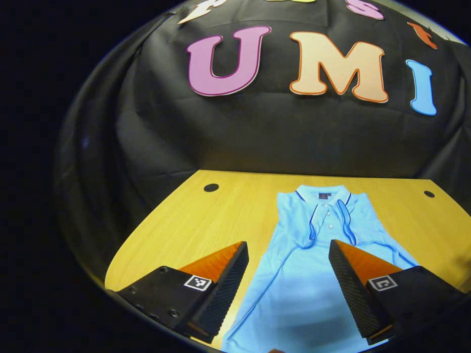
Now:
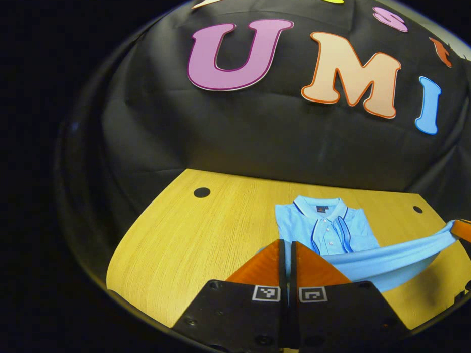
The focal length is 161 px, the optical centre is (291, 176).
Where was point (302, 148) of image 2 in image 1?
[301, 140]
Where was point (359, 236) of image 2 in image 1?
[362, 219]
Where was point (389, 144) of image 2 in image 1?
[387, 128]
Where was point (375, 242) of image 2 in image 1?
[379, 225]
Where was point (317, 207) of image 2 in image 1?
[320, 194]
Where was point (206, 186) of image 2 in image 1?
[215, 182]
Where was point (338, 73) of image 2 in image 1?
[322, 66]
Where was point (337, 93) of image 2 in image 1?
[324, 84]
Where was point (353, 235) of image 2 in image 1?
[354, 218]
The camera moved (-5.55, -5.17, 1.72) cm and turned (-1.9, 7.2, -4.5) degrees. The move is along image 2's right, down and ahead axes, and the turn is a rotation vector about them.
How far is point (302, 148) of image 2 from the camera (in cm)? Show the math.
Same point in image 1: (301, 140)
Lens distortion: too large to triangulate
Estimated depth: about 49.0 cm
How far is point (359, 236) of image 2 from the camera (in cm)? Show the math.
Same point in image 1: (362, 219)
Lens distortion: too large to triangulate
Estimated depth: about 35.8 cm
